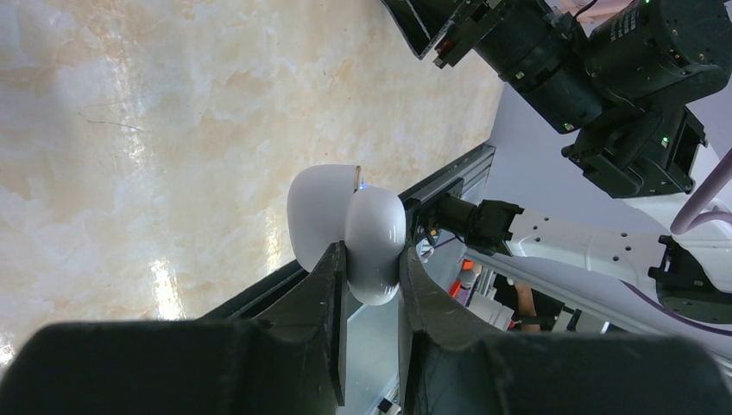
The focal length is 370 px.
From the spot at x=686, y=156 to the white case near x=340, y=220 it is 12.1in.
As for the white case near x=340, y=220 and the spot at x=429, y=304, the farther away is the white case near x=340, y=220.
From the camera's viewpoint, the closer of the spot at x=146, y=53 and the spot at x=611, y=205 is the spot at x=146, y=53.
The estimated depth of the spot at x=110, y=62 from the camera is 7.2in.
